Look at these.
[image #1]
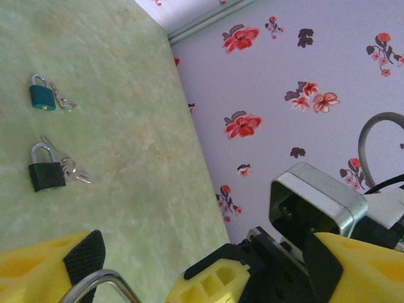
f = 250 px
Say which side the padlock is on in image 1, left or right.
left
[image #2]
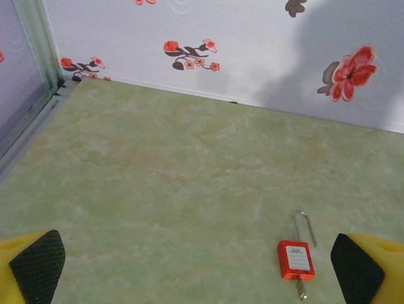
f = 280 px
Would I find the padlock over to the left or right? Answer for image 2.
right
